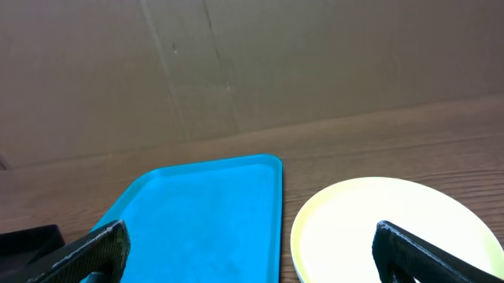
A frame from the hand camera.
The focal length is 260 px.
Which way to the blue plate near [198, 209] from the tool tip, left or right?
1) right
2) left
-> 2
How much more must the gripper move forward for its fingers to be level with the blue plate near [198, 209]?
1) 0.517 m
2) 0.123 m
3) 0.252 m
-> 3
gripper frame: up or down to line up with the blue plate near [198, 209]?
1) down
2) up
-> 1
